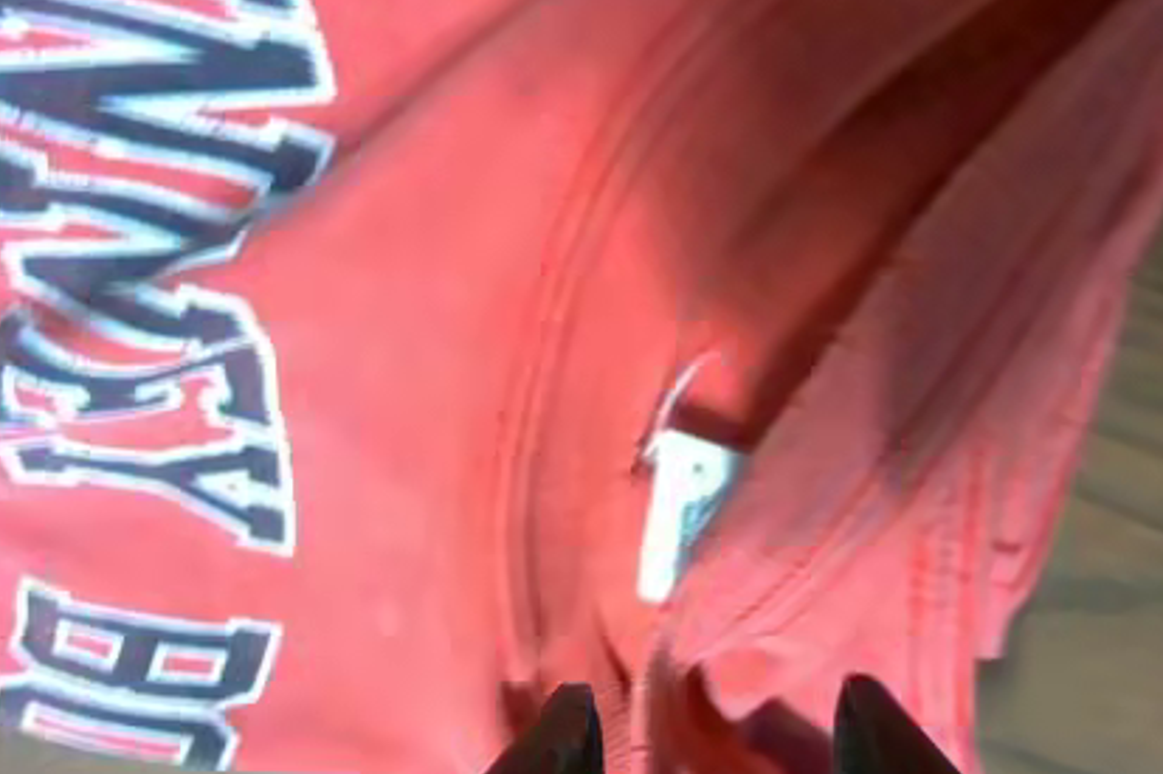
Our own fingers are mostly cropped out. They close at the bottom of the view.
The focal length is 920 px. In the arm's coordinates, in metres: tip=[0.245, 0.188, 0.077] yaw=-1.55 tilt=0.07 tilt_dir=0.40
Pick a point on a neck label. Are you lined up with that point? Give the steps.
Neck label: pixel (674, 513)
Where the gripper would land: (726, 462)
Offset right in the picture ≈ -0.009 m
Offset up in the picture ≈ -0.011 m
Picture right, in the arm's axes = (cos(yaw), sin(yaw)) = (cos(-1.55), sin(-1.55)) = (0.021, -1.000)
Picture up, in the arm's axes = (-sin(yaw), cos(yaw)) = (1.000, 0.021)
Move = offset right × picture right + offset up × picture up = -0.009 × (0.021, -1.000) + (-0.011) × (1.000, 0.021) = (-0.011, 0.009) m
Target = tip + move = (0.245, 0.188) + (-0.011, 0.009) = (0.234, 0.197) m
Length of the move = √((-0.011)² + 0.009²) = 0.014 m
Lined up (within 0.02 m)? 0.014 < 0.02, so yes
